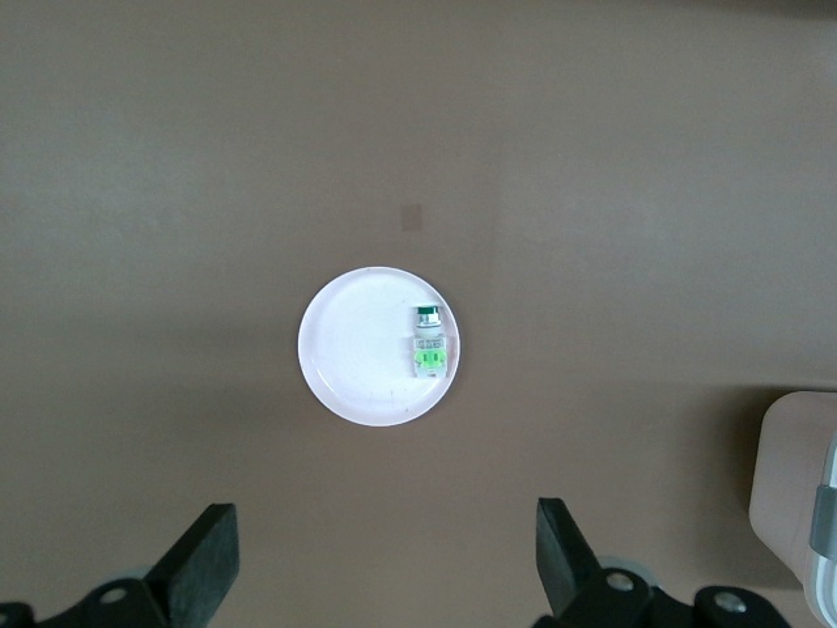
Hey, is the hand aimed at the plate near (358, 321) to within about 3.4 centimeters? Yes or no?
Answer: no
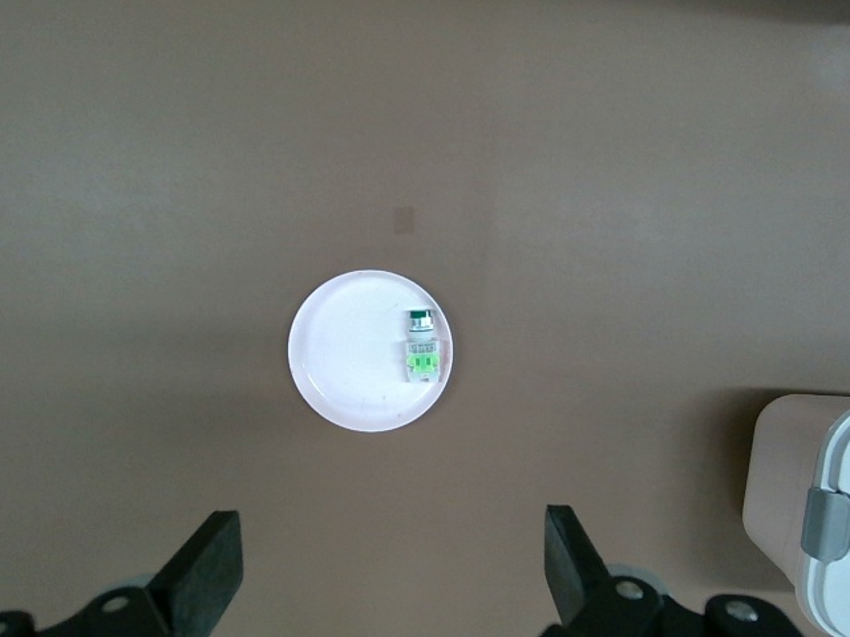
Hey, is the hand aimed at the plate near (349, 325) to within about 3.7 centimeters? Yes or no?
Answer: no
